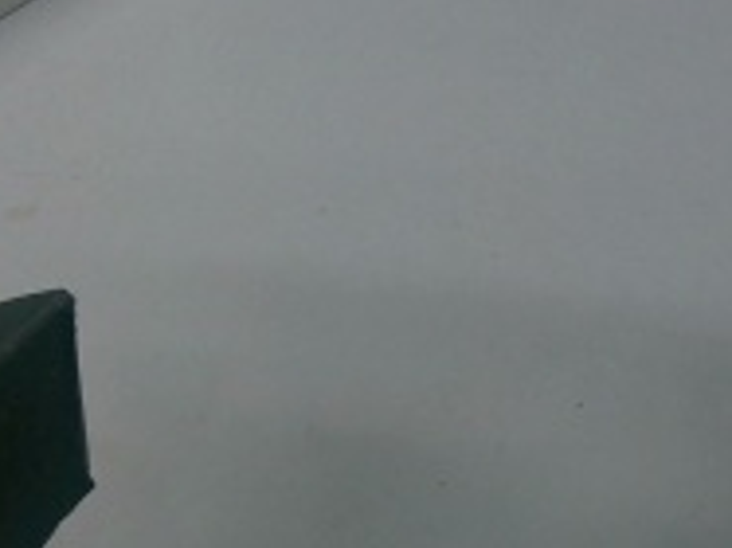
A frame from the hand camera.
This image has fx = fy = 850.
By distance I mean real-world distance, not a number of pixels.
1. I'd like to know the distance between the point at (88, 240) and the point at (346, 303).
Approx. 2.0 inches
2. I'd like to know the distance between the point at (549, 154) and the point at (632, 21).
Approx. 1.6 inches
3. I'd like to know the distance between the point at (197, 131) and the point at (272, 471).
Approx. 2.8 inches
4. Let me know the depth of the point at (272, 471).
Approx. 5.0 inches
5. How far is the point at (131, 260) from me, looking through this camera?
Approx. 5.9 inches
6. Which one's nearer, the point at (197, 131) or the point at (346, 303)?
The point at (346, 303)
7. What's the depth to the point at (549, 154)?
Approx. 6.1 inches
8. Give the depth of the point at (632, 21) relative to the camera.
Approx. 6.7 inches
